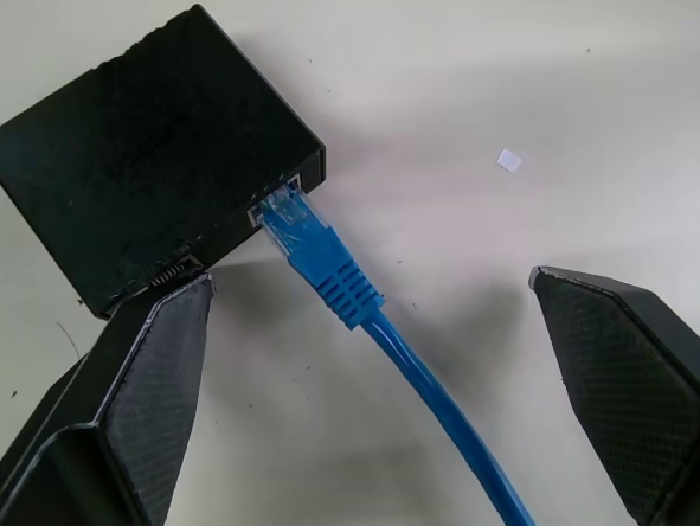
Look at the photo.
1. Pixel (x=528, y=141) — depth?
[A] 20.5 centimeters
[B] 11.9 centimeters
B
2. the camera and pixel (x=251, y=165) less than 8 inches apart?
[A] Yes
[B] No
A
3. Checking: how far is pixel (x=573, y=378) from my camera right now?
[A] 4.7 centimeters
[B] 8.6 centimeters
B
